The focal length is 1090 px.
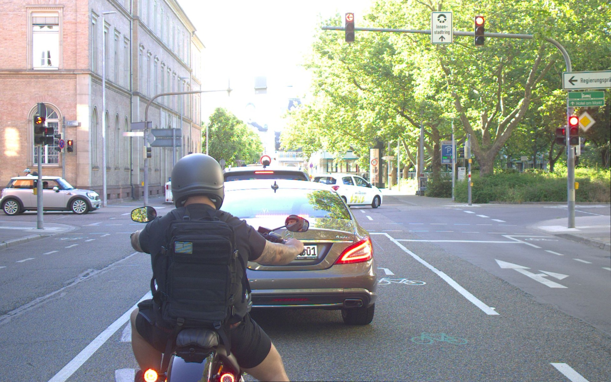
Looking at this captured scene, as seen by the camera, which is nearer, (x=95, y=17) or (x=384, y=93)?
(x=95, y=17)

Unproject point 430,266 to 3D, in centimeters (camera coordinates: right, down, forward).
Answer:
(207, 129, 1775)

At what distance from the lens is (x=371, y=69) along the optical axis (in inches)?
2974

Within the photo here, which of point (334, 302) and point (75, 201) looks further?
point (75, 201)

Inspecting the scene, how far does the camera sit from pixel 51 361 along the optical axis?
9051 mm

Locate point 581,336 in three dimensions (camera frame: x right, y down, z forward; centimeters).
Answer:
(267, 142, 1047)

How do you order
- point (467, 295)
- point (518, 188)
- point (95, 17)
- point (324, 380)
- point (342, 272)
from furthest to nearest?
point (518, 188) → point (95, 17) → point (467, 295) → point (342, 272) → point (324, 380)

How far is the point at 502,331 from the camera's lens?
1061 centimetres

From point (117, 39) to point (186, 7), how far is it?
83.1 feet

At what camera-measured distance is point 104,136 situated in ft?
166

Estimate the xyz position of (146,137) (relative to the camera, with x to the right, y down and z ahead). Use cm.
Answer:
(-876, -278, 6072)

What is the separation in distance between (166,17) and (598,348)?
205 feet

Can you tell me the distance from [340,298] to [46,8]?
4139cm

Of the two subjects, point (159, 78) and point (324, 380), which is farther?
point (159, 78)

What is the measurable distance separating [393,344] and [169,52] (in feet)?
205

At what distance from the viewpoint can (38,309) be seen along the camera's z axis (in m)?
12.8

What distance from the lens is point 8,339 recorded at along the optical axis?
33.6ft

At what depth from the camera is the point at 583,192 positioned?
165 feet

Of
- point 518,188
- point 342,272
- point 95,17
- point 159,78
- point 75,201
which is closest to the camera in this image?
point 342,272

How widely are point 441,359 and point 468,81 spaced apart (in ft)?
166

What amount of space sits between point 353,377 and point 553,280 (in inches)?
333

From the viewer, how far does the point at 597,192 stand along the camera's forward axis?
51822mm

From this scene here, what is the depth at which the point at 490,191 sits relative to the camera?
55.1 m
